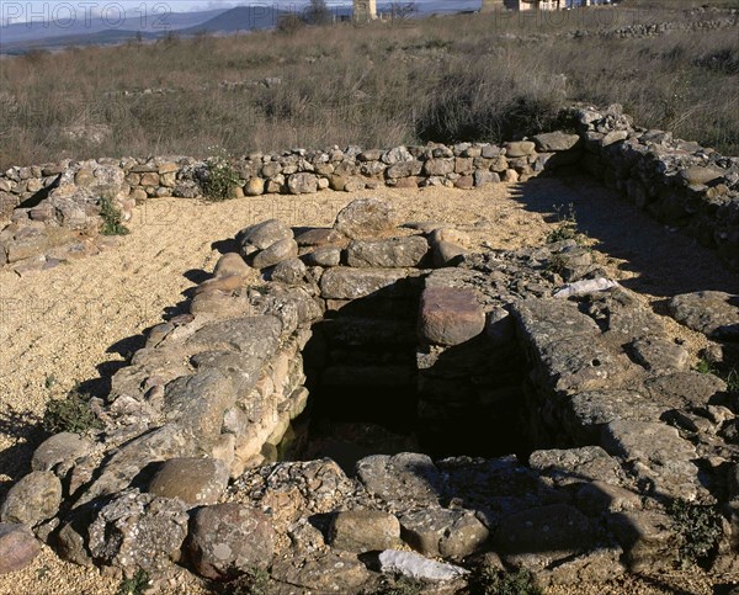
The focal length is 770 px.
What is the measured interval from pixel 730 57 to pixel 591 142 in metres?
6.50

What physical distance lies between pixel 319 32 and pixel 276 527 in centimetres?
2464

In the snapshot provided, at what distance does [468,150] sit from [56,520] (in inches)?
308

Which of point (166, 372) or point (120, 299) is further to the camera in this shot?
point (120, 299)

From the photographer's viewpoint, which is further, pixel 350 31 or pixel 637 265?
pixel 350 31

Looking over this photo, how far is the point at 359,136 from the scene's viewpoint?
12.1m

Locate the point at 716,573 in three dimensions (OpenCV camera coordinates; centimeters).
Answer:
(151, 120, 332)

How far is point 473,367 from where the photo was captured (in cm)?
600

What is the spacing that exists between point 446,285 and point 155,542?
3.50m

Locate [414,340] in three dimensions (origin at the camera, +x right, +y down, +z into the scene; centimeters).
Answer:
(41, 39, 695)

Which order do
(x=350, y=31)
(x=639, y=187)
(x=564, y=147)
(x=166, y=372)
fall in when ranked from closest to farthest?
(x=166, y=372)
(x=639, y=187)
(x=564, y=147)
(x=350, y=31)

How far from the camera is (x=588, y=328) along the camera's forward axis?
214 inches

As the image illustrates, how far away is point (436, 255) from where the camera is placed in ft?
23.6

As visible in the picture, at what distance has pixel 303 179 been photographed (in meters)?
10.2

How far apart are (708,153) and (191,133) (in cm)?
862

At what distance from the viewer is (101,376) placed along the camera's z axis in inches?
225

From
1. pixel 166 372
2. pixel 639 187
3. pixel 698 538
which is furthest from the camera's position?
pixel 639 187

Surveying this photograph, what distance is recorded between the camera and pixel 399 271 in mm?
7121

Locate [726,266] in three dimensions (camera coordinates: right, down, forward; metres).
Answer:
(3.21, -0.28, 6.88)

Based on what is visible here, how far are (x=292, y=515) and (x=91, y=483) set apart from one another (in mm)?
1115

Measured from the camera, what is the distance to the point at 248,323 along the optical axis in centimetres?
589

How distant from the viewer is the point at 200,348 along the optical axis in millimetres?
5516

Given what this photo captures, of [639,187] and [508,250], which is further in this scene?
[639,187]
